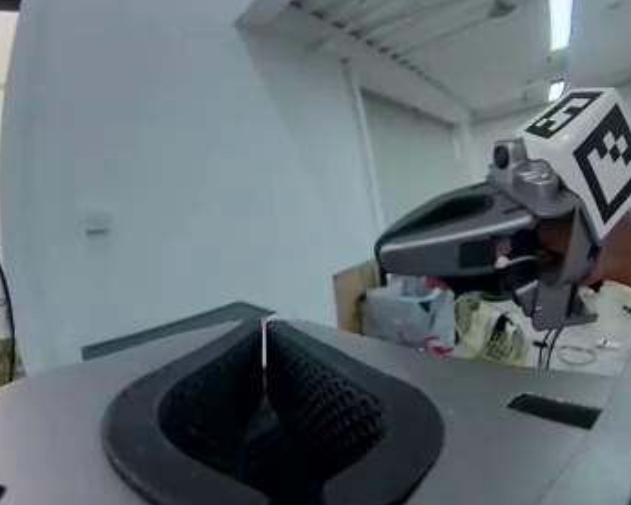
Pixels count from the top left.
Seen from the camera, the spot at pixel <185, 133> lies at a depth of 1111 mm.
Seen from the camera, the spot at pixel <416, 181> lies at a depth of 3248 mm.
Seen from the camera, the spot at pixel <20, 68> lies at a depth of 530 mm.
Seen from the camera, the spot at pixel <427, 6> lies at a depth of 1667 mm.
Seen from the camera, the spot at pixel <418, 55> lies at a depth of 2564 mm.
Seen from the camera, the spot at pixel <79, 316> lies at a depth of 842 mm.
